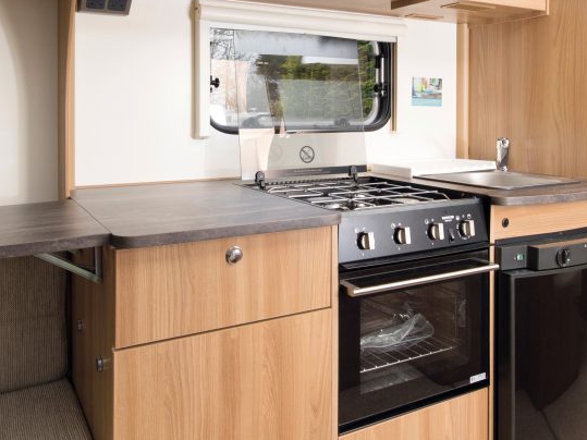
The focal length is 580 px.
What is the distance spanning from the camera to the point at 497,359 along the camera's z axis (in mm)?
1789

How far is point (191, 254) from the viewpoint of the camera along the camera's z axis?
1.26 meters

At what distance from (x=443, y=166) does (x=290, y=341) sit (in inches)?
45.9

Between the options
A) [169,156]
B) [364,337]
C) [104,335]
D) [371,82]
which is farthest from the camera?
[371,82]

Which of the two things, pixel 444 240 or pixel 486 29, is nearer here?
pixel 444 240

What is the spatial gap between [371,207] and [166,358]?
2.29 feet

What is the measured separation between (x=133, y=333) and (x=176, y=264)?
0.17 meters

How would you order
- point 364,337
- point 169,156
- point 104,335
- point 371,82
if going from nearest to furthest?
point 104,335
point 364,337
point 169,156
point 371,82

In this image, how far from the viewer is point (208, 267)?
1.29 metres

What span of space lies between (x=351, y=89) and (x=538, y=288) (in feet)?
3.27

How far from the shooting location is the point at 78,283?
1.57 m

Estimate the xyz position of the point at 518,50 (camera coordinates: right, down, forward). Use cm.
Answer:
(92, -69, 239)

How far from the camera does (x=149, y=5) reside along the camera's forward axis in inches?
75.5

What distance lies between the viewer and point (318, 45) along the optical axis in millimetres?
2272

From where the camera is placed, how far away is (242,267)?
4.36 feet

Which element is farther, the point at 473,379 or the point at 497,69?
the point at 497,69

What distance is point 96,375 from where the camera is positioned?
137 centimetres

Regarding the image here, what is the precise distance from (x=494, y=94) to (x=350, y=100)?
0.72m

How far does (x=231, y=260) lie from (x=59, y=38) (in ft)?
3.25

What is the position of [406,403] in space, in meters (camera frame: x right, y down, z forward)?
(0.32, 0.52, 1.64)

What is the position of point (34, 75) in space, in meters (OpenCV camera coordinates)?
(-0.80, -0.45, 1.76)

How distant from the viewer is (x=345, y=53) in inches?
92.1

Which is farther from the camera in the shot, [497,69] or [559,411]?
[497,69]
